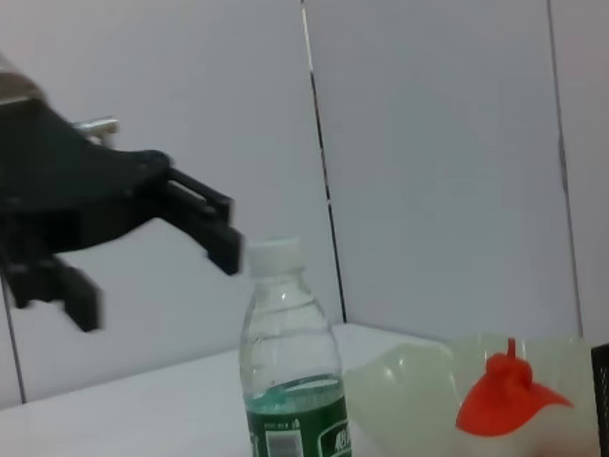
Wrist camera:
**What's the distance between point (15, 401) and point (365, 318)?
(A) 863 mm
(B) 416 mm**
B

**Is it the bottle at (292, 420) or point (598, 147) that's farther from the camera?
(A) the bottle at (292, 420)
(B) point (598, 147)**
B

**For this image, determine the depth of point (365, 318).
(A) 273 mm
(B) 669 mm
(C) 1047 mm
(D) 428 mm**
C

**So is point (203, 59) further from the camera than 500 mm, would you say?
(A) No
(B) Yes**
B

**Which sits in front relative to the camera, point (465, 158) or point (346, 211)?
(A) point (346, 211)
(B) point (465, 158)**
B

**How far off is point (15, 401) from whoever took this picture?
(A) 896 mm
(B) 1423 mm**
A

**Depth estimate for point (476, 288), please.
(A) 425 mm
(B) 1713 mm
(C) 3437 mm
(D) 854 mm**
D

